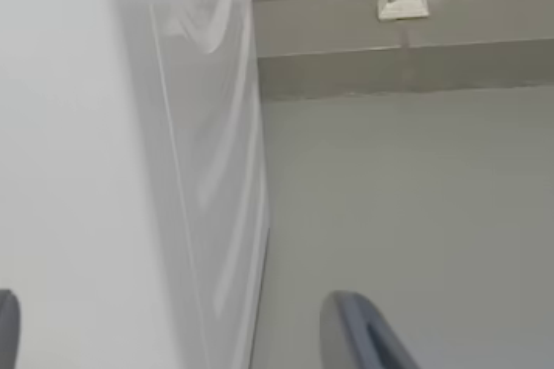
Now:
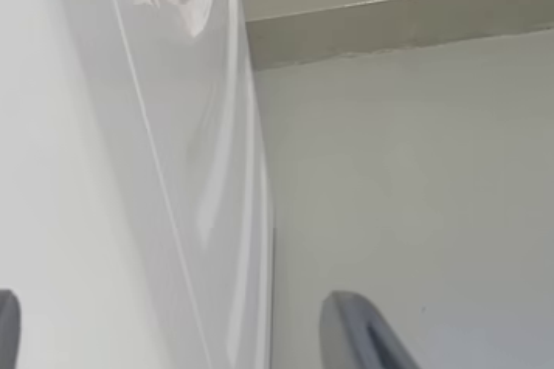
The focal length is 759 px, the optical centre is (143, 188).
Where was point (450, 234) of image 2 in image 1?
[422, 253]
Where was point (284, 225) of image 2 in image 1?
[278, 234]
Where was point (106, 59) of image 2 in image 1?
[143, 46]
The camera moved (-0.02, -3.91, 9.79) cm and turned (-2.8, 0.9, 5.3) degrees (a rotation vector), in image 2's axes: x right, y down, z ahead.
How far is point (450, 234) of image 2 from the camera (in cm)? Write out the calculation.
Same point in image 1: (422, 253)
Lens distortion: small
Corrected for the turn = (422, 253) rotated by (2.8, -0.9, -5.3) degrees = (411, 190)
Shift in y = 190 - 234 = -44 px
Pixels from centre = 190 - 188 = 2 px
Depth = (focal length * move down - pixels from centre * move ahead) / shift = (759 * (-3.91) - 2 * 9.79) / (-44) = (-2967.69 - 19.58) / (-44) = -2987.27 / (-44) = 67.9 cm
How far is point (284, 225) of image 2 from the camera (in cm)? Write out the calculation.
Same point in image 1: (278, 234)
Lens distortion: small
Corrected for the turn = (278, 234) rotated by (2.8, -0.9, -5.3) degrees = (268, 185)
Shift in y = 185 - 225 = -40 px
Pixels from centre = 185 - 188 = -3 px
Depth = (focal length * move down - pixels from centre * move ahead) / shift = (759 * (-3.91) - (-3) * 9.79) / (-40) = (-2967.69 - (-29.37)) / (-40) = -2938.32 / (-40) = 73.5 cm
